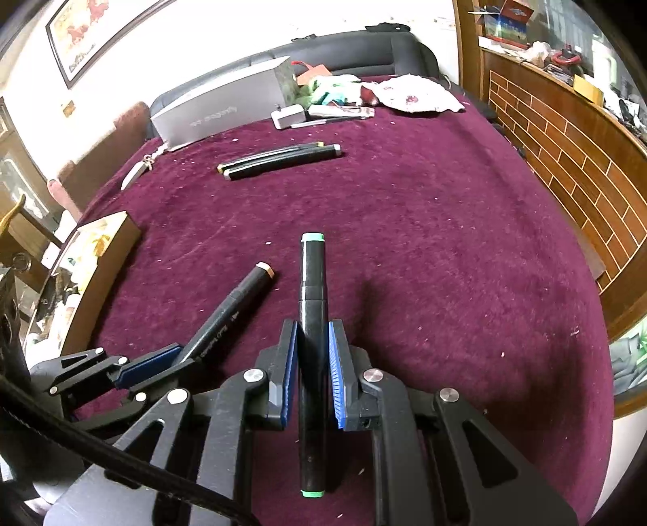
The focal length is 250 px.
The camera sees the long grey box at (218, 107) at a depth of 37.1 cm.
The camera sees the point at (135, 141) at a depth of 125.7 cm.
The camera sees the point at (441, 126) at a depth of 27.4 cm.
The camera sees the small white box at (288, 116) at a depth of 33.9 cm.
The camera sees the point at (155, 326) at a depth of 18.9 cm.
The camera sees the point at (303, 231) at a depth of 21.2 cm.
